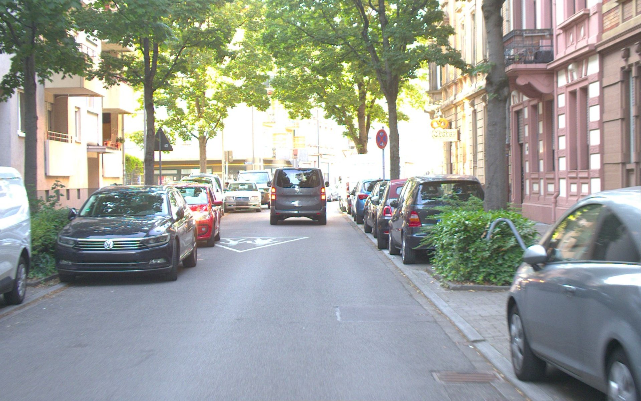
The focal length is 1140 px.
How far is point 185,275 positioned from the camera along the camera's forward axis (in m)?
17.6

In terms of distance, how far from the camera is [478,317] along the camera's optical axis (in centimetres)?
1317

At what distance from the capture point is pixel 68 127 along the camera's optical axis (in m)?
40.7

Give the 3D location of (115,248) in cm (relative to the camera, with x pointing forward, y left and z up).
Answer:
(1693, 300, -76)

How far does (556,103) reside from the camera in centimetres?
3091

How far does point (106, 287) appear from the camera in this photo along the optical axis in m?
17.4

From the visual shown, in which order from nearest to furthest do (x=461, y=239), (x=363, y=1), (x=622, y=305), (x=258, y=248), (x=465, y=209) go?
(x=622, y=305) < (x=461, y=239) < (x=465, y=209) < (x=258, y=248) < (x=363, y=1)

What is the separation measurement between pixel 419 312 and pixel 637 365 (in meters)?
7.72

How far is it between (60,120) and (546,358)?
1357 inches

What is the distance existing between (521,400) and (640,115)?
16069 mm

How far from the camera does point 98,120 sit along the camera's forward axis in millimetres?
44622

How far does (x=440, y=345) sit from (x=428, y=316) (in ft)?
7.18

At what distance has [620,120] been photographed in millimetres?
24366

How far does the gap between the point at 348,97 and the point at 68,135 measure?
14433mm

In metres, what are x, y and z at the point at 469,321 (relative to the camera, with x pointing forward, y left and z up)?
(12.84, -1.69, -1.39)

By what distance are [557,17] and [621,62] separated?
6885 millimetres

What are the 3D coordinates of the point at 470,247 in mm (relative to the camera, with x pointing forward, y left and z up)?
(15954, -2119, -701)

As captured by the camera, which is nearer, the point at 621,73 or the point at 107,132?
the point at 621,73

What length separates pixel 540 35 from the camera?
29303 mm

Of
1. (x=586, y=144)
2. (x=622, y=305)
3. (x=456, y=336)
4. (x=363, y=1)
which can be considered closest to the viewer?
(x=622, y=305)

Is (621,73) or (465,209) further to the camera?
(621,73)

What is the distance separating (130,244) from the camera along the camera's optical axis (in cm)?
1698

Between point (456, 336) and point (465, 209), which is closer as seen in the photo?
point (456, 336)
